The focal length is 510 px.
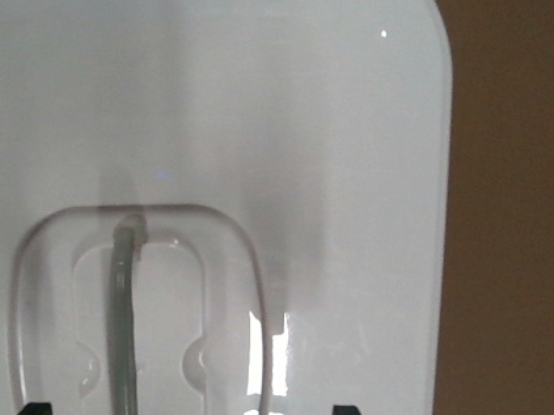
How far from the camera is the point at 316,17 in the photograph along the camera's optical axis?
0.180 m

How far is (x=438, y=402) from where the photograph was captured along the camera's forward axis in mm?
237

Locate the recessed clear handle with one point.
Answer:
(123, 382)

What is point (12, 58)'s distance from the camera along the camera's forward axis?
0.163 m

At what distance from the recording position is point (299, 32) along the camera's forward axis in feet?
0.588

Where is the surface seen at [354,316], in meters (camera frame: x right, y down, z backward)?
(0.029, 0.042, -0.196)

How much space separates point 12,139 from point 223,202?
76 millimetres

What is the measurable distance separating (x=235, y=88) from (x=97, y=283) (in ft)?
0.278

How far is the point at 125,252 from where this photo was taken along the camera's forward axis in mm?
174

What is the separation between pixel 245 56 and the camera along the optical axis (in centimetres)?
17.7

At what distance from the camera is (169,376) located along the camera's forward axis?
0.186 meters

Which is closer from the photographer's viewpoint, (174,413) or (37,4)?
(37,4)

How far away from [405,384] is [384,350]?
18mm

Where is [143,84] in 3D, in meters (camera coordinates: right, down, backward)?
(-0.046, -0.042, -0.172)

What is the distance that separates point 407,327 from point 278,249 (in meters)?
0.061

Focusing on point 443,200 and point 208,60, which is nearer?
point 208,60

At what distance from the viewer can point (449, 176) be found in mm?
217
